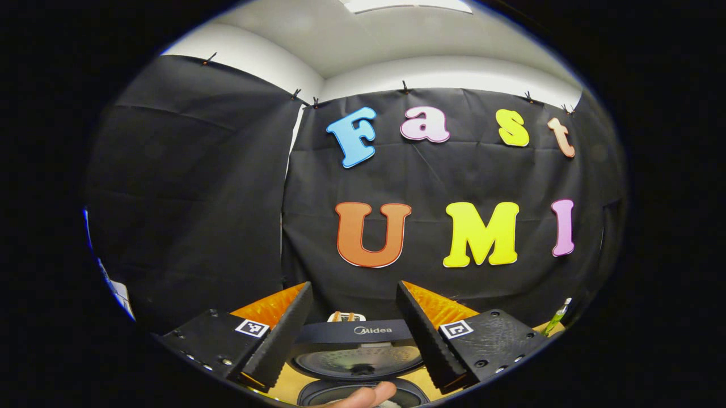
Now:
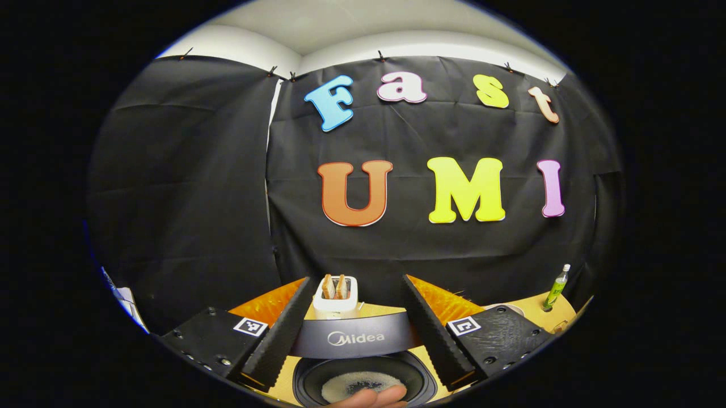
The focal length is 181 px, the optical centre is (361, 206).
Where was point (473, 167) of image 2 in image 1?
[491, 212]
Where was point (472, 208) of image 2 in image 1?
[486, 253]
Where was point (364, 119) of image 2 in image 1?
[385, 158]
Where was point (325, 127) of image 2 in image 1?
[346, 163]
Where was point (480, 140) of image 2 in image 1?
[499, 183]
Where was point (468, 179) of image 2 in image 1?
[485, 224]
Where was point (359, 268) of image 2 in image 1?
[369, 307]
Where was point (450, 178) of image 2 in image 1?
[468, 224]
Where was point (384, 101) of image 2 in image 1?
[407, 140]
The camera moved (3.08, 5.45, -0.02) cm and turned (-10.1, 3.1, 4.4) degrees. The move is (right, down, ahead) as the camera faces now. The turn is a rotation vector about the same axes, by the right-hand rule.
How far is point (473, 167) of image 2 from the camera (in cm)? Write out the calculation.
In image 1: (491, 212)
Lens distortion: too large to triangulate
Depth by eye: about 58.3 cm
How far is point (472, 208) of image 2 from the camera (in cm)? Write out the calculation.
In image 1: (486, 253)
Lens distortion: too large to triangulate
Depth by eye: about 58.6 cm
